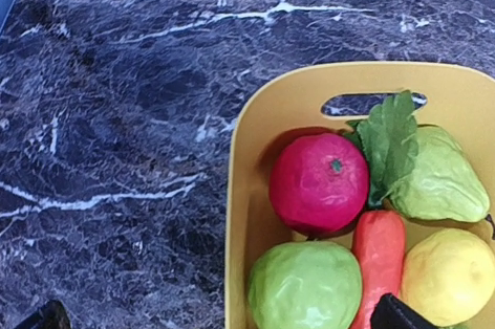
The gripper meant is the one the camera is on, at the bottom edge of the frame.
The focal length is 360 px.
Operator: Need the left-right offset of the food at (x=304, y=293) wrt the fingertips.
Robot: 0.051 m to the right
Operator: Sideways, where's the carrot at (x=380, y=238) compared to the fingertips?
Robot: 0.116 m to the right
Operator: Please report the distance between the lens and the food at (x=304, y=293).
Robot: about 0.194 m
Operator: Can you confirm the jaws are lined up with the leaf at (x=388, y=130) to within 0.046 m?
Robot: no
